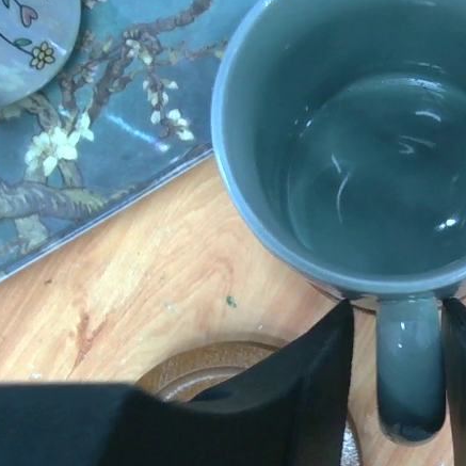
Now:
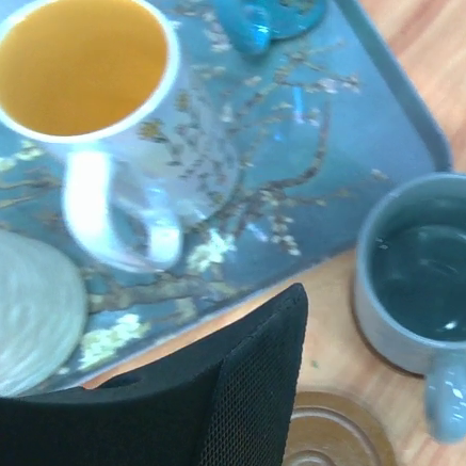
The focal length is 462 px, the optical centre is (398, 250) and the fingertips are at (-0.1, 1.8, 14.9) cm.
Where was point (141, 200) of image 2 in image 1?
out of view
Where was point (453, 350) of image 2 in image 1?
[409, 294]
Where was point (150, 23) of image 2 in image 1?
out of view
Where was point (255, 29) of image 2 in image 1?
out of view
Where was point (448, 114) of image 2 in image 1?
out of view
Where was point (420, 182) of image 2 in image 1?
out of view
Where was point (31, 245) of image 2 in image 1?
out of view
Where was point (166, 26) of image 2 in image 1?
out of view
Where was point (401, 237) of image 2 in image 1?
[339, 98]
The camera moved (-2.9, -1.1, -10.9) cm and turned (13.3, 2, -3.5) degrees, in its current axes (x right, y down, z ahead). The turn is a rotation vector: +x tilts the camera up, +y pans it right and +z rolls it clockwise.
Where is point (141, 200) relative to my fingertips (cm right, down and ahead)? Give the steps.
In image 1: out of view, so can't triangulate
Depth ~ 26.2 cm
Right of the camera = (x - centre x) * depth / focal length = (141 - 398) * 26.2 / 462 = -14.6 cm
Down from the camera = (y - centre y) * depth / focal length = (200 - 250) * 26.2 / 462 = -2.8 cm
Offset = (right, down, depth) - fingertips = (-14.6, -2.8, 26.2) - (-0.1, 1.8, 14.9) = (-14.5, -4.6, 11.3) cm
Would closing now pinch that exact spot? no
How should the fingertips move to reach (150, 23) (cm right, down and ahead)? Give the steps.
In image 1: out of view, so can't triangulate
Depth ~ 23.2 cm
Right of the camera ~ -12.6 cm
Down from the camera ~ -11.5 cm
Offset = (right, down, depth) - fingertips = (-12.6, -11.5, 23.2) - (-0.1, 1.8, 14.9) = (-12.5, -13.3, 8.3) cm
Would closing now pinch that exact spot? no
